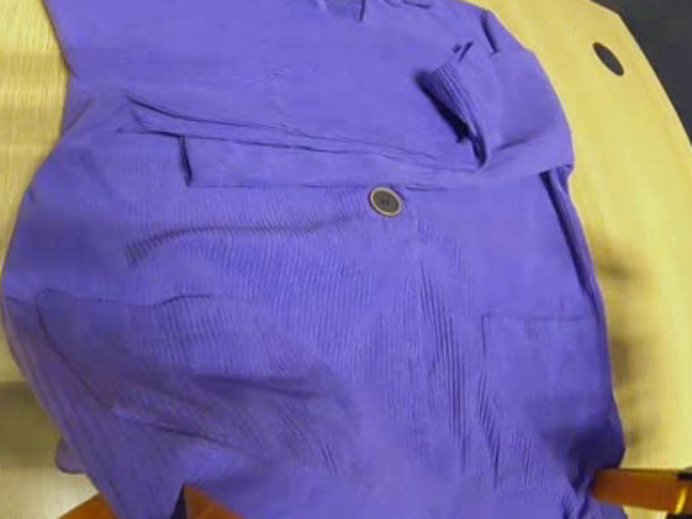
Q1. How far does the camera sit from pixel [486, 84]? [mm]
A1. 468 mm.

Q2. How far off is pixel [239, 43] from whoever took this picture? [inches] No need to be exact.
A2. 16 in.

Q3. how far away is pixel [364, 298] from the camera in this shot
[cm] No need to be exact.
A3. 35 cm.

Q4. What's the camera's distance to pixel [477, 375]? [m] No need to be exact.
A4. 0.36 m.

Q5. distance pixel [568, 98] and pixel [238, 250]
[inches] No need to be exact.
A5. 19 in.

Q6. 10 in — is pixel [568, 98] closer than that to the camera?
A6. Nope.

